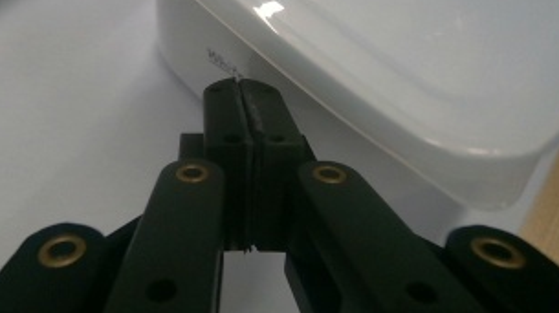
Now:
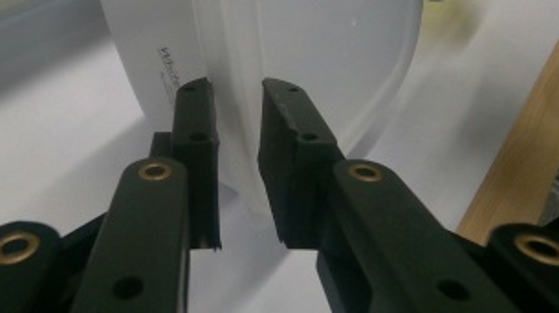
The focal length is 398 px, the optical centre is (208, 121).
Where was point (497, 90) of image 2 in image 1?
out of view
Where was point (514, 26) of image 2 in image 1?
out of view
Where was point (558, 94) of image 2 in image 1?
out of view
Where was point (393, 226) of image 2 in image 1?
on the gripper
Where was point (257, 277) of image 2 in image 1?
hidden
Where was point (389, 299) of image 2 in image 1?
on the gripper
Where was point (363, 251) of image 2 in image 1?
on the gripper
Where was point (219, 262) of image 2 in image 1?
hidden
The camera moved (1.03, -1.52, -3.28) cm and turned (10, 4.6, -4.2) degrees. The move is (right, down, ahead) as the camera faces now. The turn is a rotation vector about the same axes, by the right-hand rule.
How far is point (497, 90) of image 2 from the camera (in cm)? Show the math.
Same point in image 1: out of view, so can't triangulate
Depth by eye: about 27.4 cm
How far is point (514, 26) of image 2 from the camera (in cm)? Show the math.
Same point in image 1: out of view, so can't triangulate
Depth by eye: about 32.5 cm
